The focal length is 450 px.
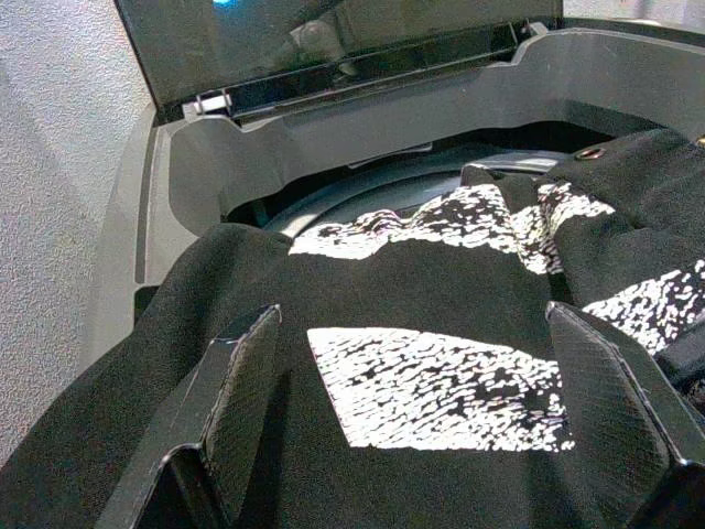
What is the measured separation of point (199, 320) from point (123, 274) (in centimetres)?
7.6

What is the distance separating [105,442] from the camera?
11.0cm

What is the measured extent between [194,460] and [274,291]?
0.305 feet

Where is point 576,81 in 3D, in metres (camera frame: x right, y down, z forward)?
(0.227, -0.186, 0.453)

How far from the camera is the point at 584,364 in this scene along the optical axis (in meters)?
0.09

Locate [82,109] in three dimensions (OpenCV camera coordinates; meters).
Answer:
(-0.337, -0.189, 0.550)

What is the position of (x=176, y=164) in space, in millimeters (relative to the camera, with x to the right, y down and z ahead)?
(-130, -72, 328)

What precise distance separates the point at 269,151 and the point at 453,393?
0.36m

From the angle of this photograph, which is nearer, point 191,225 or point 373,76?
point 191,225

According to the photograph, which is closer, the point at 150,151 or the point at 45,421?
the point at 45,421

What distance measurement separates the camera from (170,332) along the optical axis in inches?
5.13

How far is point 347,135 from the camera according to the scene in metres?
0.47

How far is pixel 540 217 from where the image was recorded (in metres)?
0.19

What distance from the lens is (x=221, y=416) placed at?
7.3 centimetres

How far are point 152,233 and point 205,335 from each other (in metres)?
0.11

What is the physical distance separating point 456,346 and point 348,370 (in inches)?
1.39

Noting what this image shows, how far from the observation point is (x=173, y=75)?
419mm

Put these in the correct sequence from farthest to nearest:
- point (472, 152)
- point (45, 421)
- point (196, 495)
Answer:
point (472, 152)
point (45, 421)
point (196, 495)

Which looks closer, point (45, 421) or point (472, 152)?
point (45, 421)

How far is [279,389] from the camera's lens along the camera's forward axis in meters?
0.13

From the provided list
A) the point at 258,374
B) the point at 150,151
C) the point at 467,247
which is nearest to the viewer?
the point at 258,374

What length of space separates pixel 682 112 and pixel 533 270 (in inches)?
12.17

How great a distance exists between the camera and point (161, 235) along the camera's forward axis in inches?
9.05
